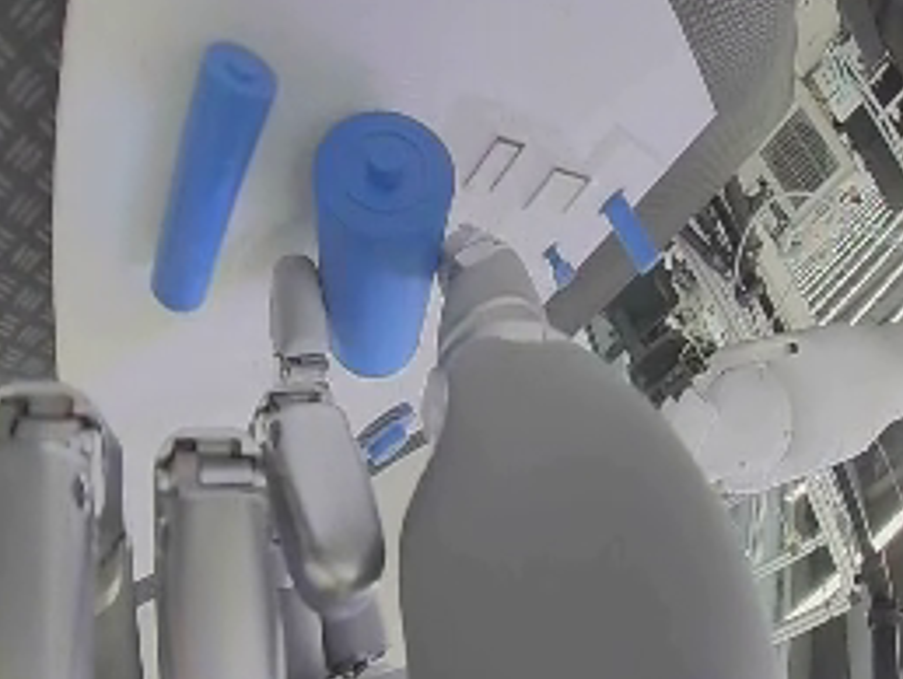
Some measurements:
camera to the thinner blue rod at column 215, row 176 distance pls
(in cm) Close to 8.0 centimeters.
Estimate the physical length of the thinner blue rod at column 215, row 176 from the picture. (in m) I make the thinner blue rod at column 215, row 176 about 0.048 meters.
